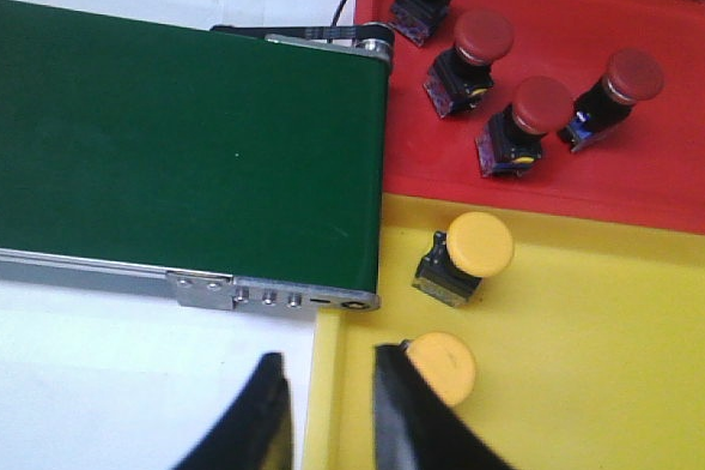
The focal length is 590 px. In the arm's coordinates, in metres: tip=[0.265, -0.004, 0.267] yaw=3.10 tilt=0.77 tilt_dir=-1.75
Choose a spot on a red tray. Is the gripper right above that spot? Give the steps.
Red tray: pixel (648, 175)
Where the gripper would land: (285, 455)
Gap right in the image ≈ 0.265 m
Gap up in the image ≈ 0.192 m
Image right, in the arm's axes = (cos(yaw), sin(yaw)) = (cos(3.10), sin(3.10)) = (-0.999, 0.042)
Image up, in the arm's axes = (-sin(yaw), cos(yaw)) = (-0.042, -0.999)
Move = gap right * image right + gap up * image up = 0.265 * (-0.999, 0.042) + 0.192 * (-0.042, -0.999) = (-0.273, -0.181) m
Goal = tip + move = (0.265, -0.004) + (-0.273, -0.181) = (-0.008, -0.185) m
Length of the move = sqrt((-0.273)^2 + (-0.181)^2) = 0.328 m
Lined up (within 0.02 m)? 0.328 >= 0.02, so no
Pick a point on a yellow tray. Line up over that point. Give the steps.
Yellow tray: pixel (589, 337)
Where the gripper would land: (285, 455)
Gap right in the image ≈ 0.199 m
Gap up in the image ≈ 0.071 m
Image right, in the arm's axes = (cos(yaw), sin(yaw)) = (cos(3.10), sin(3.10)) = (-0.999, 0.042)
Image up, in the arm's axes = (-sin(yaw), cos(yaw)) = (-0.042, -0.999)
Move = gap right * image right + gap up * image up = 0.199 * (-0.999, 0.042) + 0.071 * (-0.042, -0.999) = (-0.202, -0.063) m
Goal = tip + move = (0.265, -0.004) + (-0.202, -0.063) = (0.063, -0.067) m
Length of the move = sqrt((-0.202)^2 + (-0.063)^2) = 0.212 m
Lined up to begin with (within 0.02 m)? 0.212 >= 0.02, so no
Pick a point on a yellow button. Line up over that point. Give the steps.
Yellow button: pixel (480, 241)
Where the gripper would land: (285, 455)
Gap right in the image ≈ 0.102 m
Gap up in the image ≈ 0.104 m
Image right, in the arm's axes = (cos(yaw), sin(yaw)) = (cos(3.10), sin(3.10)) = (-0.999, 0.042)
Image up, in the arm's axes = (-sin(yaw), cos(yaw)) = (-0.042, -0.999)
Move = gap right * image right + gap up * image up = 0.102 * (-0.999, 0.042) + 0.104 * (-0.042, -0.999) = (-0.106, -0.100) m
Goal = tip + move = (0.265, -0.004) + (-0.106, -0.100) = (0.159, -0.104) m
Length of the move = sqrt((-0.106)^2 + (-0.100)^2) = 0.146 m
Lined up to begin with (within 0.02 m)? 0.146 >= 0.02, so no
